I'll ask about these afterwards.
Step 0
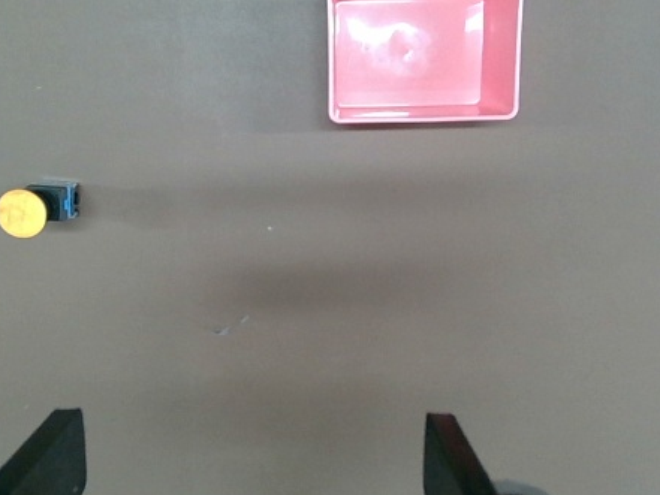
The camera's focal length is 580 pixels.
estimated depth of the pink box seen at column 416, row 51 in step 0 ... 49 centimetres.
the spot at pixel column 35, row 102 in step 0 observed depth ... 49 centimetres.
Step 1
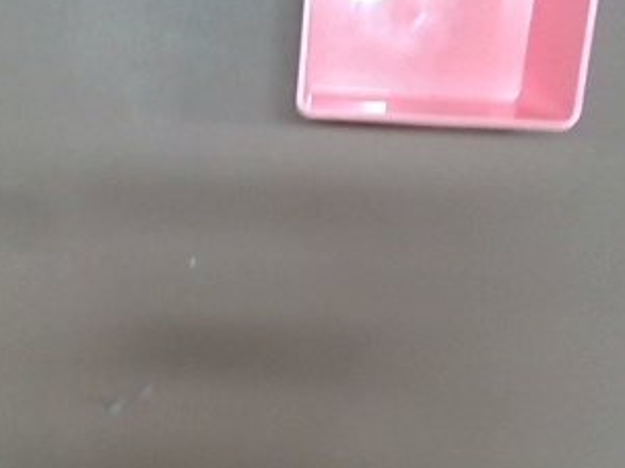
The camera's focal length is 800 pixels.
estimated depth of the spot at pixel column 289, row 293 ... 51 centimetres.
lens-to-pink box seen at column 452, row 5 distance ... 48 centimetres.
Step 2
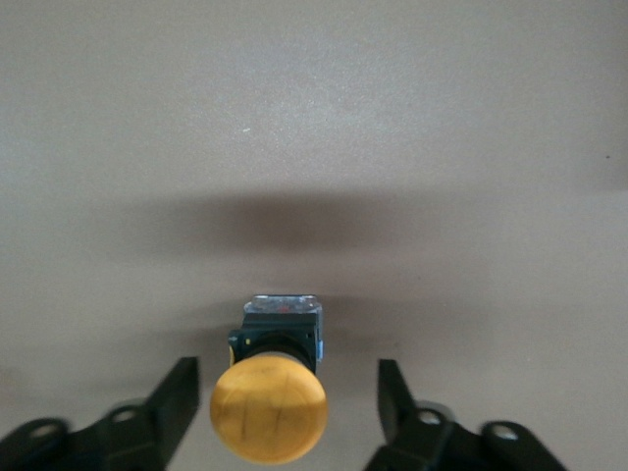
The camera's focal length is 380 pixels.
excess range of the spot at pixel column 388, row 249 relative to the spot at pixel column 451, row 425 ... 9 centimetres.
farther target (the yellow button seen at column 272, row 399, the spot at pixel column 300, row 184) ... The spot at pixel column 300, row 184.
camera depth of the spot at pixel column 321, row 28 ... 17 centimetres.
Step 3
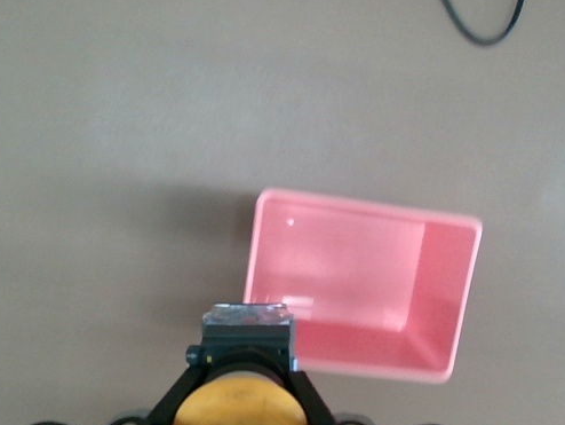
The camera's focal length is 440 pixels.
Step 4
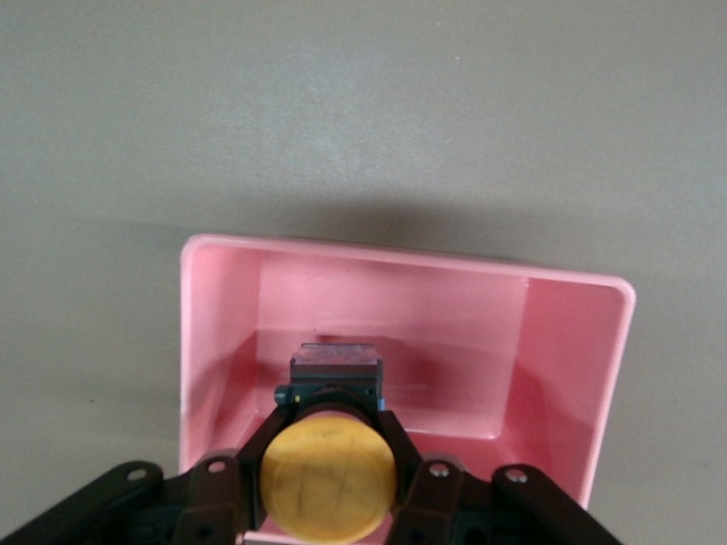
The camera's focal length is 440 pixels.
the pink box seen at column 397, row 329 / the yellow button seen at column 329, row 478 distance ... 10 centimetres.
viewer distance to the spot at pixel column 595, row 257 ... 21 centimetres.
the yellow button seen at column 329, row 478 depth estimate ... 12 centimetres.
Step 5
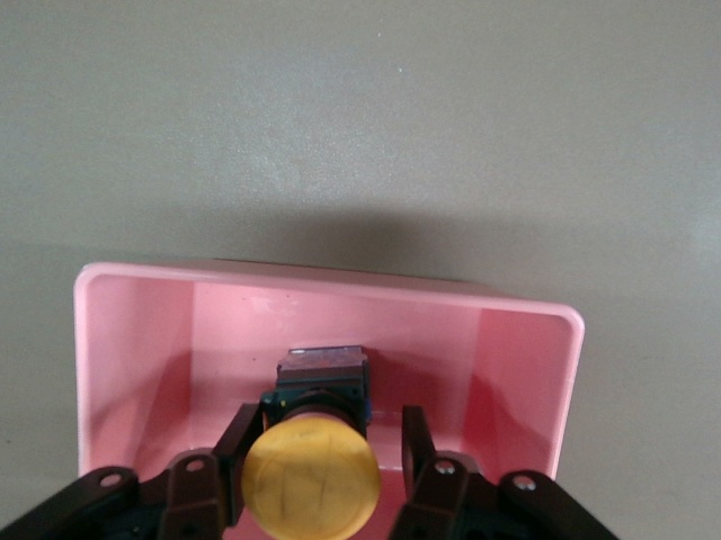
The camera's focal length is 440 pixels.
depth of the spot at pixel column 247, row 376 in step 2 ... 12 centimetres.
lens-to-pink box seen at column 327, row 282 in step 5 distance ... 13 centimetres.
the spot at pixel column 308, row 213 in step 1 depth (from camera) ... 50 centimetres.
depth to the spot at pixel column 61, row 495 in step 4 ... 24 centimetres.
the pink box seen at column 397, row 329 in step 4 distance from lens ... 21 centimetres.
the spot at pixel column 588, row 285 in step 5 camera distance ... 20 centimetres.
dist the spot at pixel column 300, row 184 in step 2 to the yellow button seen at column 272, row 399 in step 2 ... 10 centimetres.
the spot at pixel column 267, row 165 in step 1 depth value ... 49 centimetres.
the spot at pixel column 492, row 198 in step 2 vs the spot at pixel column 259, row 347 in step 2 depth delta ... 5 centimetres.
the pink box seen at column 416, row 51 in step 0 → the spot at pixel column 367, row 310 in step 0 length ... 24 centimetres.
